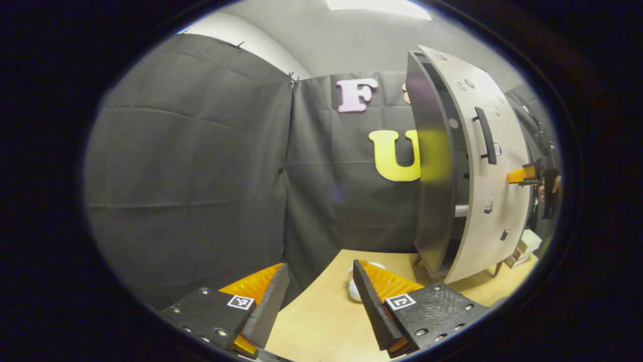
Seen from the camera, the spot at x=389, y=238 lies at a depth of 78.7 cm.
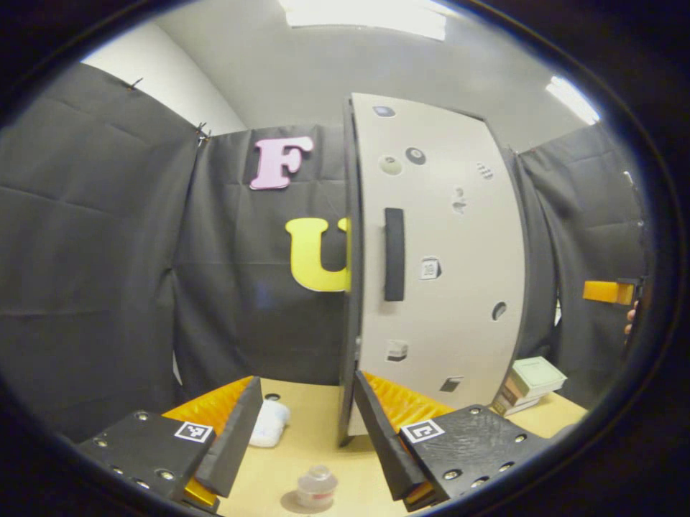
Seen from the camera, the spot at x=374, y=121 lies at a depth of 43.5 cm.
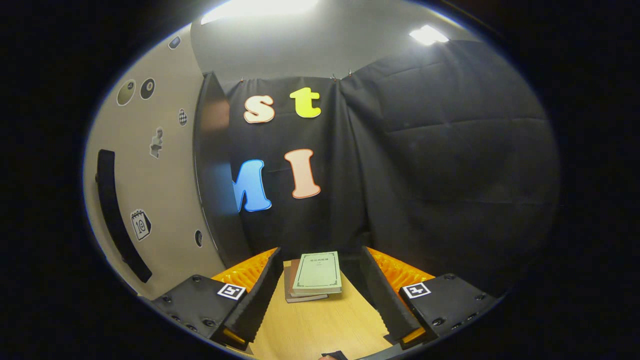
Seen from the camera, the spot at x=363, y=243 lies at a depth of 89.9 cm.
